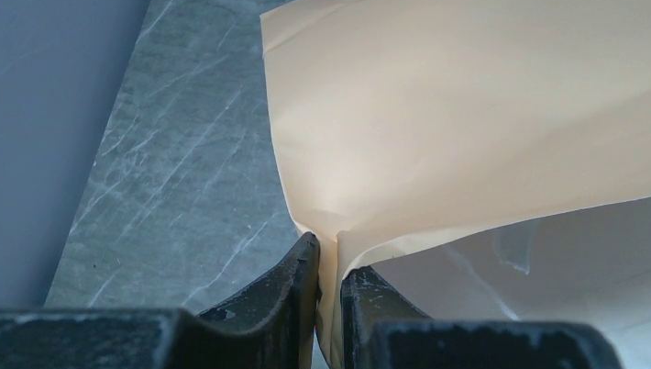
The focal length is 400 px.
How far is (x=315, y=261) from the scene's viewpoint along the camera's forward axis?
115mm

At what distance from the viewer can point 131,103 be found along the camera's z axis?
42.0cm

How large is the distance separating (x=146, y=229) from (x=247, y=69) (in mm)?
188

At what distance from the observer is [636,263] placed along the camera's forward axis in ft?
0.967

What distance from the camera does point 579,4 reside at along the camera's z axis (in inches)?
8.57

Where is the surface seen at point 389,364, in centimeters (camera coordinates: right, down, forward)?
(0.5, 1.4, 3.0)

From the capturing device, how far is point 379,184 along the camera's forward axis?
203 millimetres

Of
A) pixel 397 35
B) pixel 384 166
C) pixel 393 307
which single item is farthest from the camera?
pixel 397 35

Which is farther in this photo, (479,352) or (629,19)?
(629,19)

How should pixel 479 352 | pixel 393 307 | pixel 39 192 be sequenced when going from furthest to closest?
pixel 39 192
pixel 393 307
pixel 479 352

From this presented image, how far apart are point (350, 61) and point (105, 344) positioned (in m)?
0.221

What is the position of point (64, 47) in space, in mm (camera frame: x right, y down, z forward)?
(-242, -127, 380)

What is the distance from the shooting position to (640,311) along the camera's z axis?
0.290m

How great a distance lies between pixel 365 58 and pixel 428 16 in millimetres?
44

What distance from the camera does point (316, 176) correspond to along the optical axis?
0.692 ft

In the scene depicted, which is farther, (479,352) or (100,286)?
(100,286)

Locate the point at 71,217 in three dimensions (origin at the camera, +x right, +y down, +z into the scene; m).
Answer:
(-0.263, 0.034, 0.422)

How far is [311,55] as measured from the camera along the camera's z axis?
0.243 m

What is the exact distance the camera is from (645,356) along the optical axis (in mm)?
286

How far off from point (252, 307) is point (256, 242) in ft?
0.990

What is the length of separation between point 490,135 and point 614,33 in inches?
3.69

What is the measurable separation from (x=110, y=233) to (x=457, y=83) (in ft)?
1.196

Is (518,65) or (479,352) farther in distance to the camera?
(518,65)
